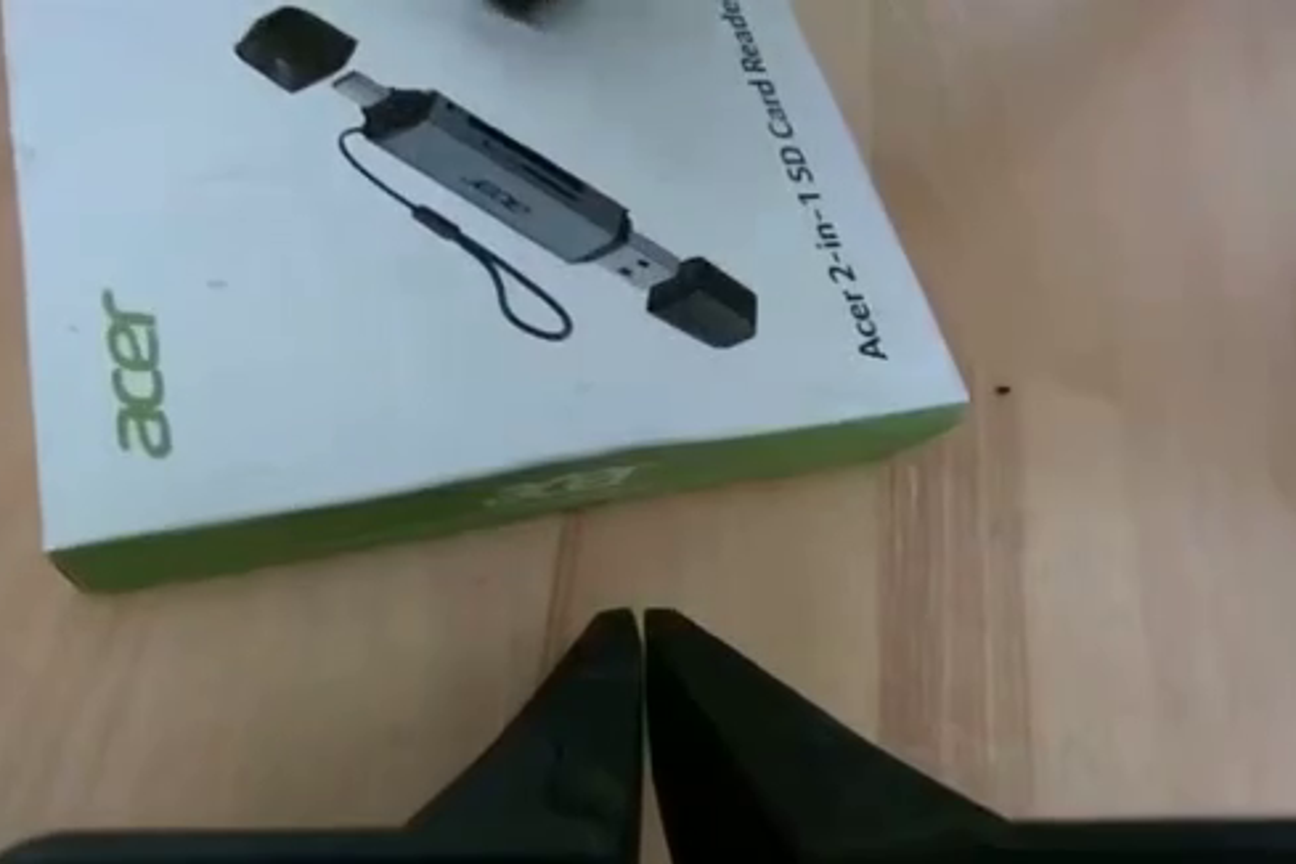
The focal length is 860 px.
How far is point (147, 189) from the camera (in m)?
0.104
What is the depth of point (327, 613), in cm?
10.4
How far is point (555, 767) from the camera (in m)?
0.066
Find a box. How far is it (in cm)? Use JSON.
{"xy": [300, 401], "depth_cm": 9.8}
